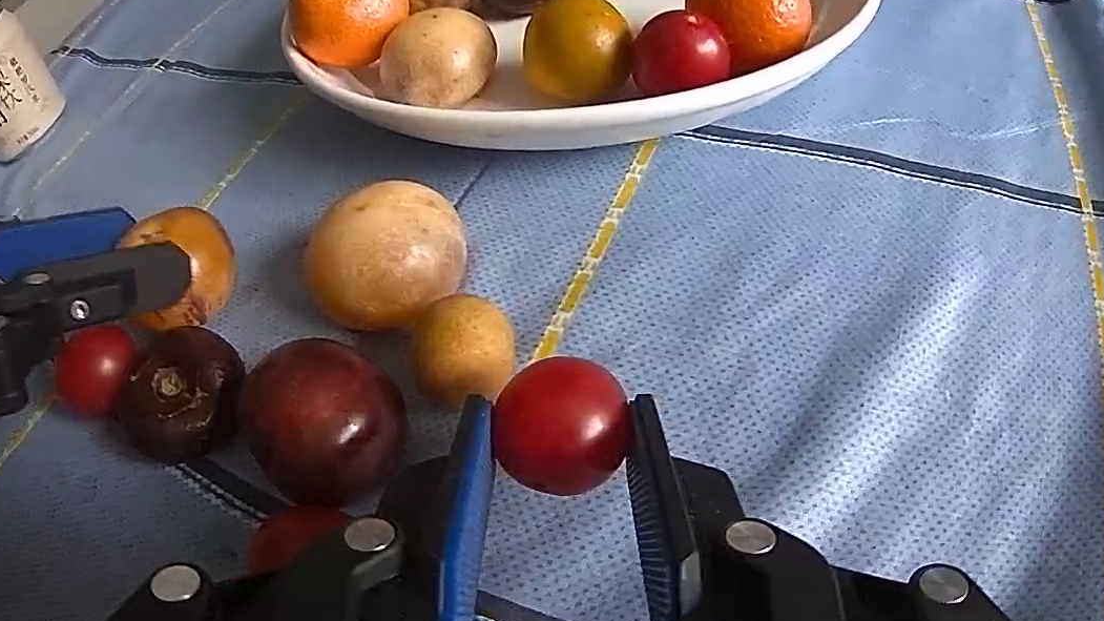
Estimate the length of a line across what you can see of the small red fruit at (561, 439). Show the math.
Real size ≈ 2.7 cm
Edges: (561, 355), (561, 496)
Size in the image = 496 - 355 = 141 px
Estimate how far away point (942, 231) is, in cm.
17.5
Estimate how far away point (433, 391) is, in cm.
14.7
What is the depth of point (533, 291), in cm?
18.3
